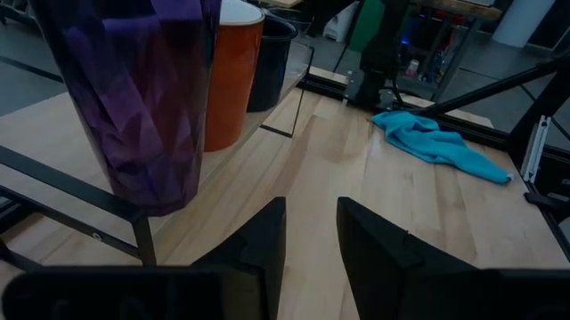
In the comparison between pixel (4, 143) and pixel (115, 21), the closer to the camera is pixel (115, 21).
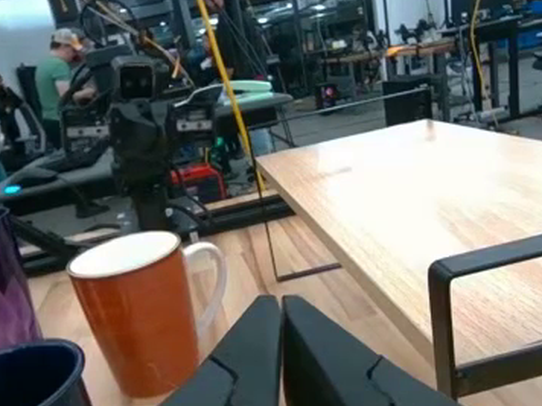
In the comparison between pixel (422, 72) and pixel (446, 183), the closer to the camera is pixel (446, 183).
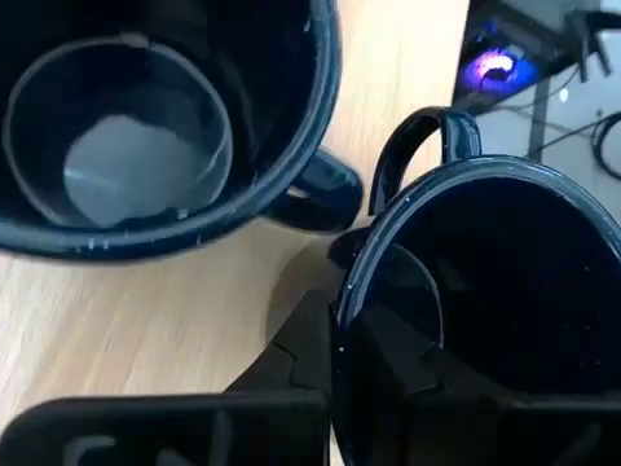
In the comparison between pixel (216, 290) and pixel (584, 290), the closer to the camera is pixel (584, 290).
